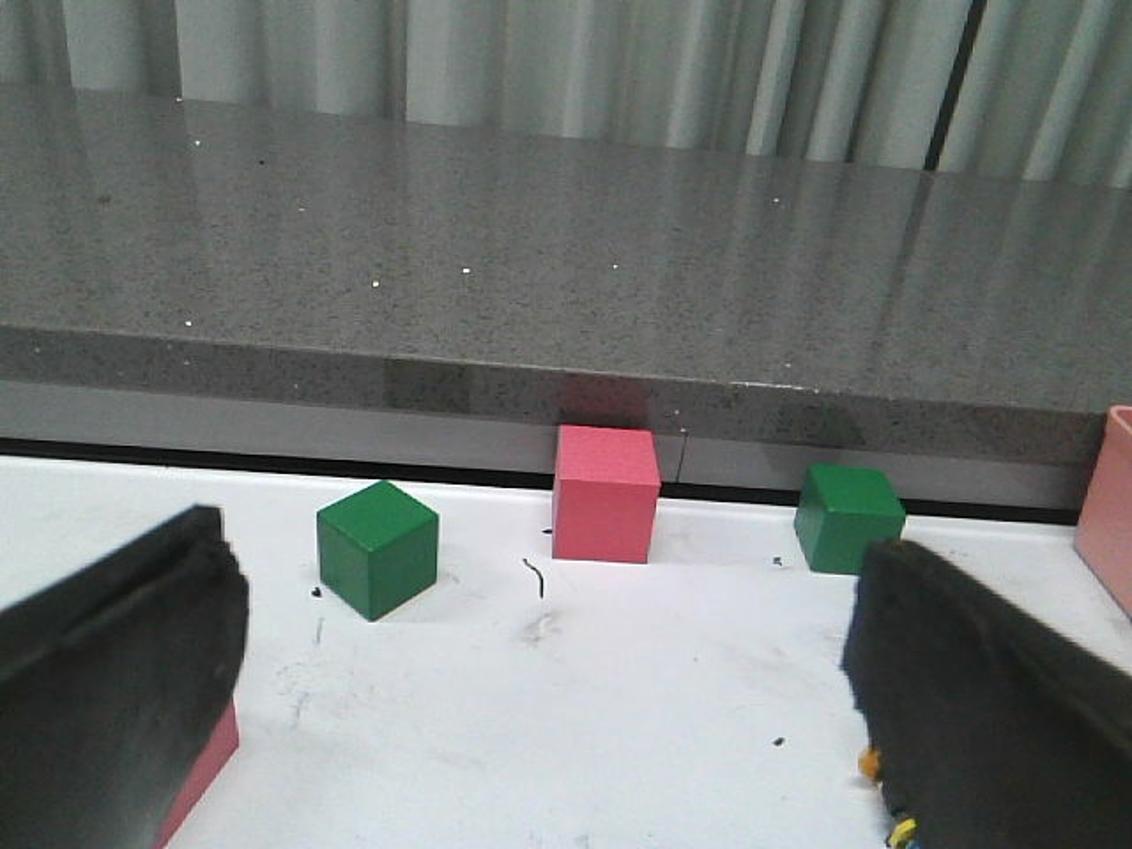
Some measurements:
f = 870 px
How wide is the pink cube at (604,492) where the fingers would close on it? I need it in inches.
roughly 2.4 in
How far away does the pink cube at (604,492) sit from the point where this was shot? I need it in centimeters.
roughly 50.2 cm
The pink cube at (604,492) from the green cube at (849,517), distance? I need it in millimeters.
roughly 149 mm
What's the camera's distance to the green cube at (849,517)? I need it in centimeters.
roughly 51.9 cm
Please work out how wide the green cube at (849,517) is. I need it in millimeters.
roughly 67 mm
